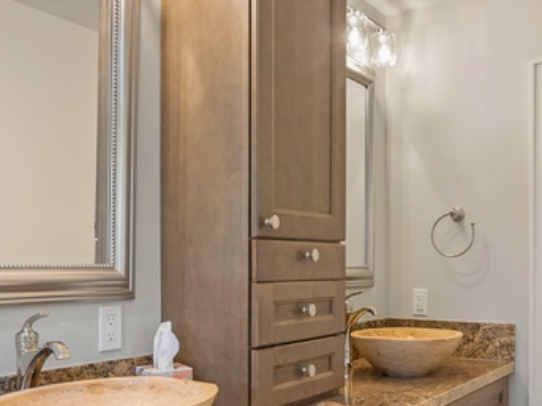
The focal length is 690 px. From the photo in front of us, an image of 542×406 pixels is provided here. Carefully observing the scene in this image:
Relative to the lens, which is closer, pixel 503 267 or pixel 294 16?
pixel 294 16

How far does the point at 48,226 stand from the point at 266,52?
69 cm

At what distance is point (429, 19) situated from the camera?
10.0 feet

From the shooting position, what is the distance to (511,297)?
2719 millimetres

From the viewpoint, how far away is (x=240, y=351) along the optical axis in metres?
1.73

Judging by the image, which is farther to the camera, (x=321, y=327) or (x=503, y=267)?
(x=503, y=267)

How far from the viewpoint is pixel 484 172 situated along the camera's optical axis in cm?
283

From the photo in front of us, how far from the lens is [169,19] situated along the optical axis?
193 cm

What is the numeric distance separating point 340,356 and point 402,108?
140cm

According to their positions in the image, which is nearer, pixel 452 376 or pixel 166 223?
pixel 166 223

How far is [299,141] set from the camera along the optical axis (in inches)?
76.1

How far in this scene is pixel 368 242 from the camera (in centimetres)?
289

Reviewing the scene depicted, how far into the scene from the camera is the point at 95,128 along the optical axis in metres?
1.77

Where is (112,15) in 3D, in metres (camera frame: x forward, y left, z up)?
(1.81, 0.40, 0.48)

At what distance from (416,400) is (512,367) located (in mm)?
863

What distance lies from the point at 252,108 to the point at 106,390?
2.49 ft

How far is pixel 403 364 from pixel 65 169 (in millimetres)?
1317

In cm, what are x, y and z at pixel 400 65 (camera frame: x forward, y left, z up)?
(311, -59, 62)

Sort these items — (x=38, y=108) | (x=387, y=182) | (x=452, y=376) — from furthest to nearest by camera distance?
1. (x=387, y=182)
2. (x=452, y=376)
3. (x=38, y=108)

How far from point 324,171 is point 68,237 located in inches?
29.7

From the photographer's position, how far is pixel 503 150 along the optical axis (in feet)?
9.14

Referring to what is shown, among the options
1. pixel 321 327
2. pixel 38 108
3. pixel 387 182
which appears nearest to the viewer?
pixel 38 108

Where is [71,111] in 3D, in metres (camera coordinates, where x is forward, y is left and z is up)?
(1.72, 0.48, 0.22)
